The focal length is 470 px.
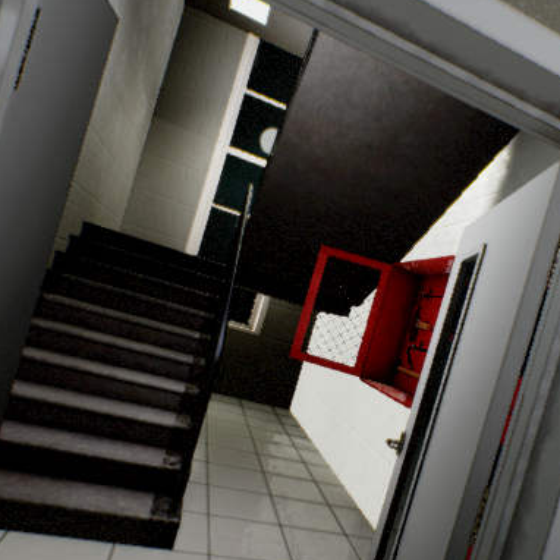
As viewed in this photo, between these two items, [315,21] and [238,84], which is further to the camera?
[238,84]

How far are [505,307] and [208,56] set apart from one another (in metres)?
6.79

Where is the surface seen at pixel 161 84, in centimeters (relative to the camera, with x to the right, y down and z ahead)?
(-153, -261, 707)

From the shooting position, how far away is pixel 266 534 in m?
2.96

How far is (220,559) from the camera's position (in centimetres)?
255

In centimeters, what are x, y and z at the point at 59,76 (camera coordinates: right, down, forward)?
(-51, -47, 127)

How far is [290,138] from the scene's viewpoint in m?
3.69

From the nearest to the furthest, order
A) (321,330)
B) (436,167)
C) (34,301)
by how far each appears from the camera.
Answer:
(34,301) → (436,167) → (321,330)

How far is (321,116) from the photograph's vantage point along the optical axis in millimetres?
3475

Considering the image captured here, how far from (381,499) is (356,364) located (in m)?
1.10

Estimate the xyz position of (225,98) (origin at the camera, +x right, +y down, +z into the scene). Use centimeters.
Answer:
(-70, -252, 719)

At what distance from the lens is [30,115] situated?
1.19 metres

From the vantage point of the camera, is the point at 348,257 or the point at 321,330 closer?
the point at 348,257

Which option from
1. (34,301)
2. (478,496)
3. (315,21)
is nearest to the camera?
(315,21)

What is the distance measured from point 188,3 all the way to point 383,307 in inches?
215

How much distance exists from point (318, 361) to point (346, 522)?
1308 millimetres

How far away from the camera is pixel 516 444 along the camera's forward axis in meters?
1.14

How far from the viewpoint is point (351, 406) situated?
185 inches

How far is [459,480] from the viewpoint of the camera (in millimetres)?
1300

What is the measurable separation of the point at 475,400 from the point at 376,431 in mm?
2747

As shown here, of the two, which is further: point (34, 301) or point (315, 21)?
point (34, 301)

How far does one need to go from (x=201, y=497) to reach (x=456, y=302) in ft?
7.75

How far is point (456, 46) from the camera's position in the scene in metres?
1.04
